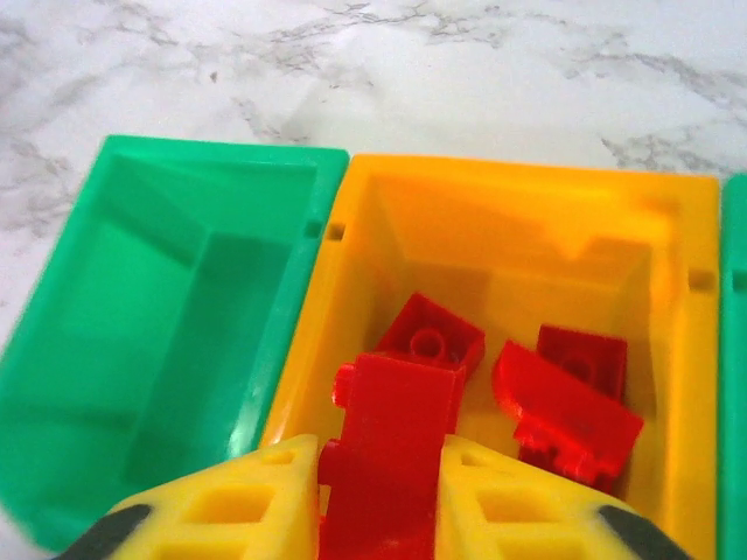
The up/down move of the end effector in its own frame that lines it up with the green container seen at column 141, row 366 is 6.6 centimeters down.
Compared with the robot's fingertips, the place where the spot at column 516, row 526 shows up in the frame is lower.
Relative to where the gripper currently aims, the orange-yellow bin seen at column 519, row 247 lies 5.9 centimeters to the right and 0.6 centimeters up.
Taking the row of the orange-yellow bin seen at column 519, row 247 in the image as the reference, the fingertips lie below it.
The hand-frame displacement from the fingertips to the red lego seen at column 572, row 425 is 6.0 centimeters to the right, 2.7 centimeters down and 4.1 centimeters forward.
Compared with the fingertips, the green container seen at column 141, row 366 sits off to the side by 12.2 centimeters to the left.
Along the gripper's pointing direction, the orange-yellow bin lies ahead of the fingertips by 11.1 centimeters.
